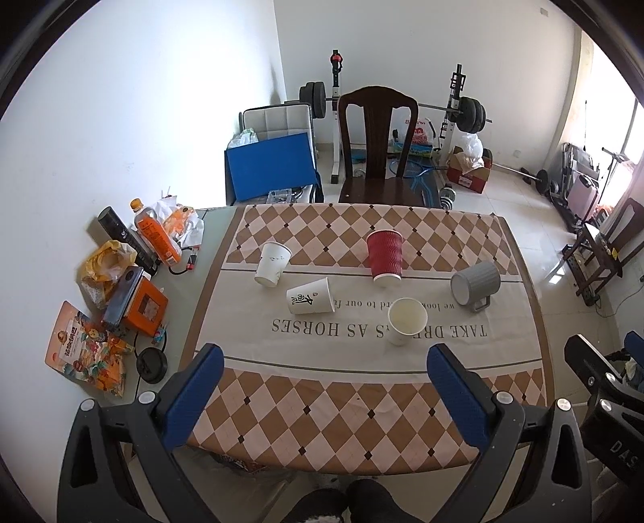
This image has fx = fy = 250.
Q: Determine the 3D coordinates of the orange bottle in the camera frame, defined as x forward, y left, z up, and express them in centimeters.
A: (50.3, 45.2, 13.3)
